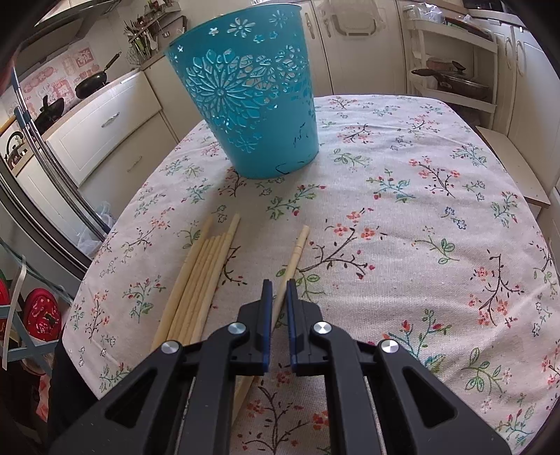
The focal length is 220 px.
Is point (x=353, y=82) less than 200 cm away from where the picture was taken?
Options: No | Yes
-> Yes
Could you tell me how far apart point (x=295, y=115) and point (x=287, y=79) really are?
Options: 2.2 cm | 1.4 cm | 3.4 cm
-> 3.4 cm
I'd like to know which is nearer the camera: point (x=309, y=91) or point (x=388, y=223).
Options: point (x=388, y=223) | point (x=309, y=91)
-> point (x=388, y=223)
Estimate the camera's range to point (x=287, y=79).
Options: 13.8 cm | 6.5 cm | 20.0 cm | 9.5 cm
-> 13.8 cm
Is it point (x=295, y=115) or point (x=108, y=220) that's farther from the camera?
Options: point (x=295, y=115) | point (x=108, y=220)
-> point (x=108, y=220)
